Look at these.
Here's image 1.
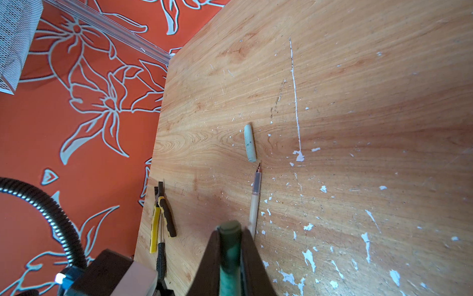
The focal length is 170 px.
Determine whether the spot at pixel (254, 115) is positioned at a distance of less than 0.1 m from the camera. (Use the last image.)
No.
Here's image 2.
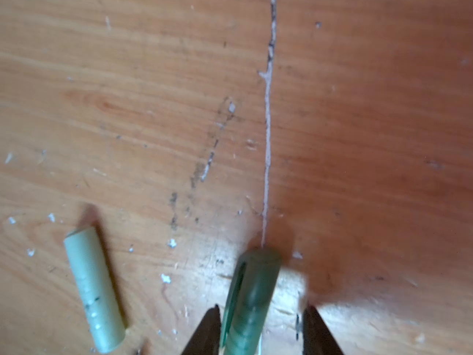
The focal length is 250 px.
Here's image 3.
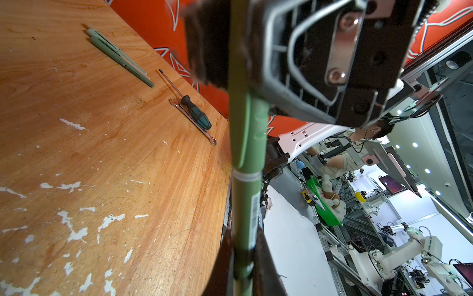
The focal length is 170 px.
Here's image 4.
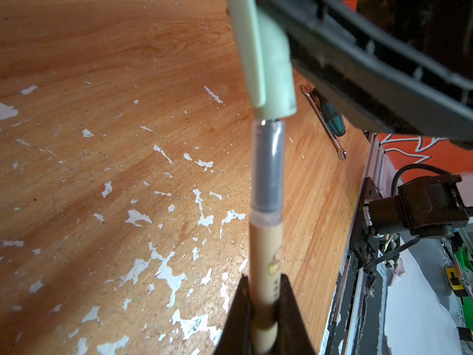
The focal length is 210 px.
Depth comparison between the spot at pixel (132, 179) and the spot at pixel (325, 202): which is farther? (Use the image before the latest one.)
spot at pixel (325, 202)
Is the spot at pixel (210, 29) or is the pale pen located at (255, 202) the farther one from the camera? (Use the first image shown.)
spot at pixel (210, 29)
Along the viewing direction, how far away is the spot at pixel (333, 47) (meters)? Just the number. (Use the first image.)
0.211
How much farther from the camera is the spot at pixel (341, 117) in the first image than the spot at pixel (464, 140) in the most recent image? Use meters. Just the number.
0.131
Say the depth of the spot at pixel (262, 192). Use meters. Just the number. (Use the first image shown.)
0.252
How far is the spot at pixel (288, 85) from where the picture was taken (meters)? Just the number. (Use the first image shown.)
0.249
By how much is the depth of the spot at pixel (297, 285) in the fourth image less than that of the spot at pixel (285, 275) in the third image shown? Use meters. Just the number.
0.148
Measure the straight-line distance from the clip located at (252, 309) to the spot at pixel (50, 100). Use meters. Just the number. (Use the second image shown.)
0.118
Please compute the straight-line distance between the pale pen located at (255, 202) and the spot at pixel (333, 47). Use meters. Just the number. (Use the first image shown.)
0.217
